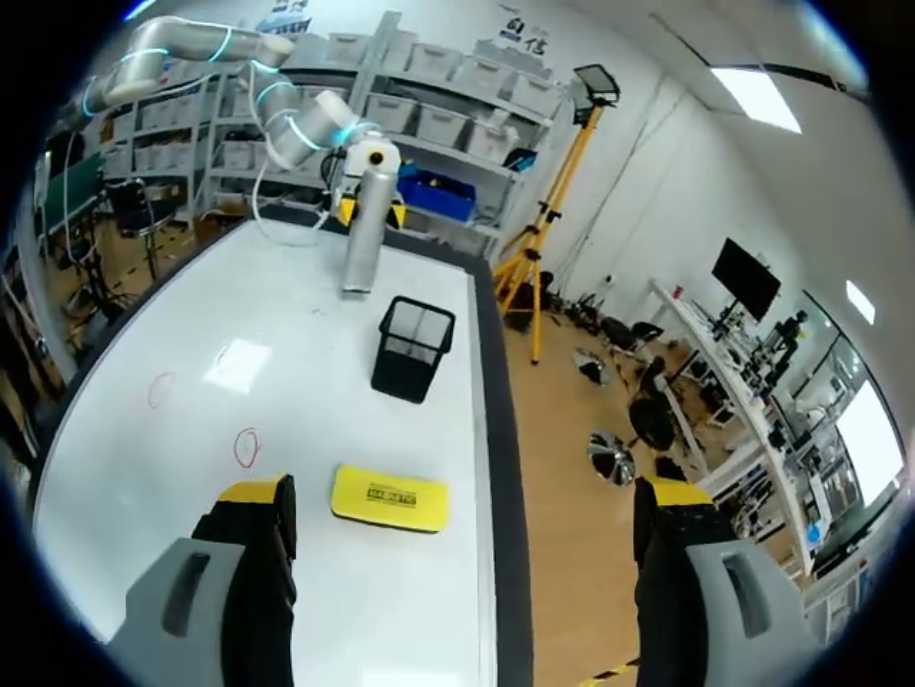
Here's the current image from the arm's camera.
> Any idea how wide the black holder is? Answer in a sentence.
The black holder has a width of 70 mm.
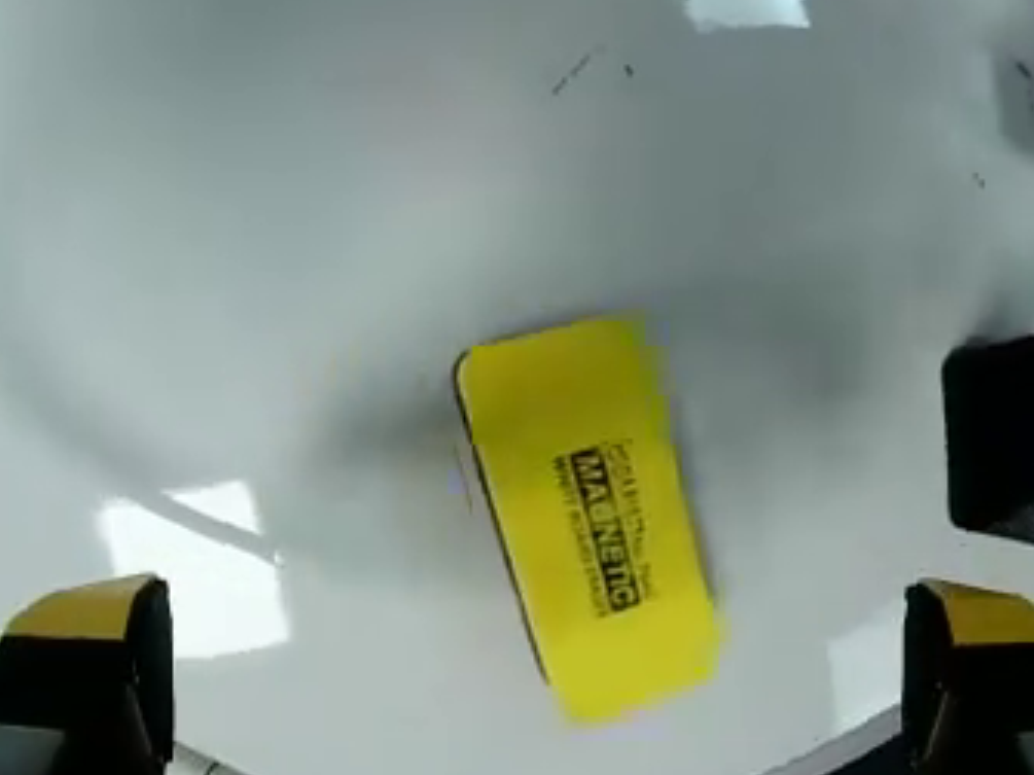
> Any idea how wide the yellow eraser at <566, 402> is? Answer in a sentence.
The yellow eraser at <566, 402> has a width of 48 mm.
